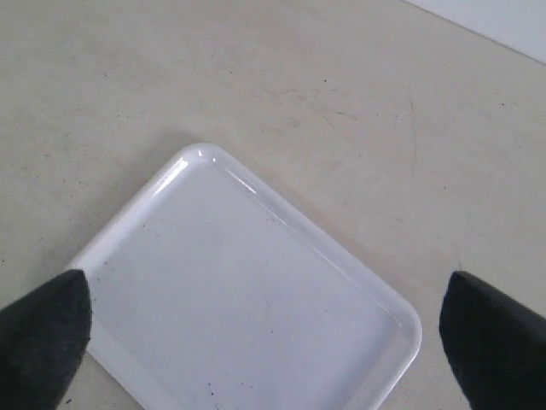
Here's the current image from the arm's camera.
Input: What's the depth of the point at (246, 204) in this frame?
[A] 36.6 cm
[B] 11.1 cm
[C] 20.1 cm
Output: A
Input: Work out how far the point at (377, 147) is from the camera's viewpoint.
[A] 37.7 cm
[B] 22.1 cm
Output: A
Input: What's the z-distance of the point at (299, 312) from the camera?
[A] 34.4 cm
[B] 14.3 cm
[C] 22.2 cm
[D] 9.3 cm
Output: A
